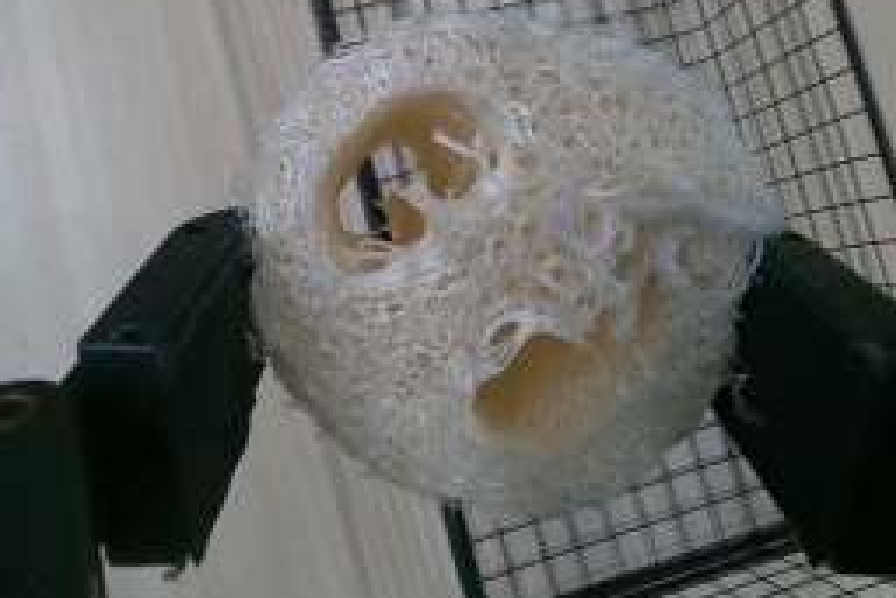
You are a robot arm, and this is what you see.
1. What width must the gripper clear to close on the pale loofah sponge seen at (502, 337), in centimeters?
I'd estimate 5.5 cm.
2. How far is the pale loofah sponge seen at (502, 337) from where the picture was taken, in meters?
The camera is 0.080 m from the pale loofah sponge seen at (502, 337).
